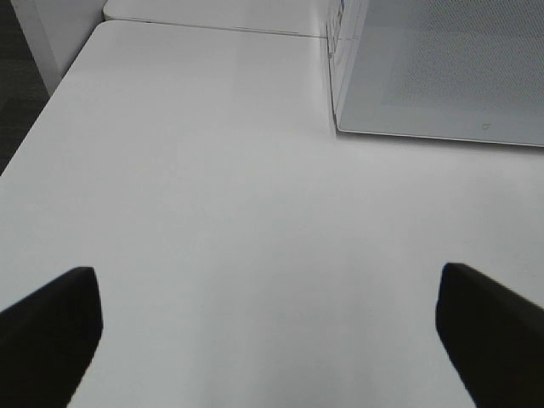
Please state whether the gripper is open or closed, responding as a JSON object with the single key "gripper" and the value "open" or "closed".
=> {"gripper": "open"}
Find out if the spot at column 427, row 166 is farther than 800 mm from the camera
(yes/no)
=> no
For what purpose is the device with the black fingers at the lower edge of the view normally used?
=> It is a gripper, which is normally used for grasping and moving objects.
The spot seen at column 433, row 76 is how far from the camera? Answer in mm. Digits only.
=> 447
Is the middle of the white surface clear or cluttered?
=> The middle of the white surface is clear.
